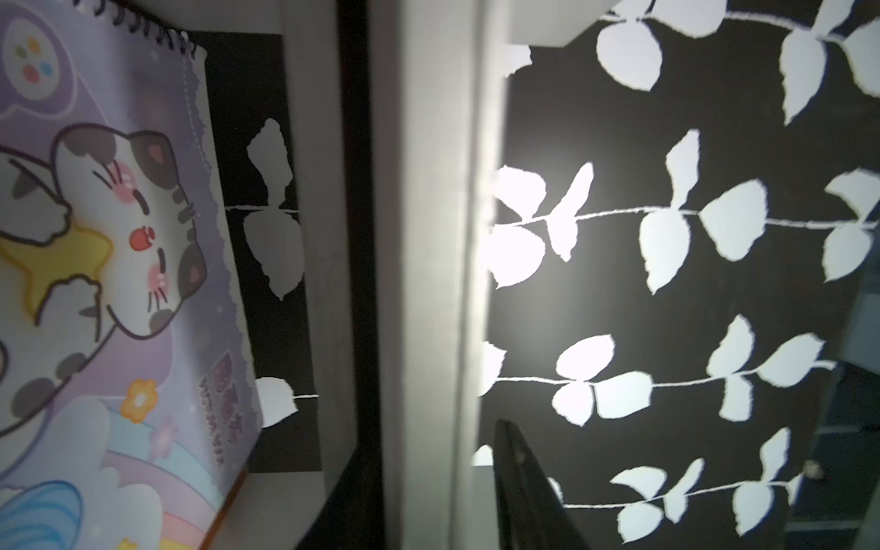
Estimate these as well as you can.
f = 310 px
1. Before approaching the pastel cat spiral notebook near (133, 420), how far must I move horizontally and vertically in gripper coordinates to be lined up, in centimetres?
14.6 cm left; 4.3 cm down.
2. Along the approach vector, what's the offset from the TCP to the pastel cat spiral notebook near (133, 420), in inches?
About 1.6 in.
